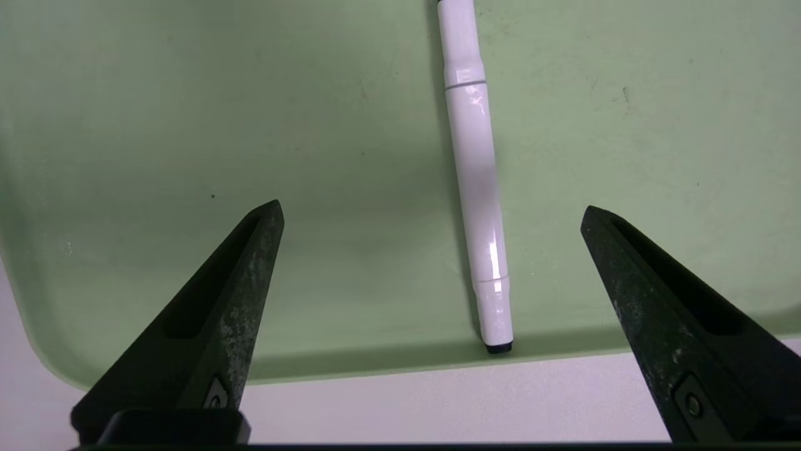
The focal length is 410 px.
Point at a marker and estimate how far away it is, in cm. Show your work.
Location: (476, 188)
Opposite edges: (457, 178), (497, 173)
Span in pixels = √((497 - 457)² + (178 - 173)²) = 40 px
Real span ≈ 1.7 cm
Distance from the camera = focal length × real span / span in pixels = 410 × 1.7 / 40 = 17.4 cm
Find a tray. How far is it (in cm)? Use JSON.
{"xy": [188, 126], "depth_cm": 17.1}
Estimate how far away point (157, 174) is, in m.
0.175
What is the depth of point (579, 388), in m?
0.203
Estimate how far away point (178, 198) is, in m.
0.177
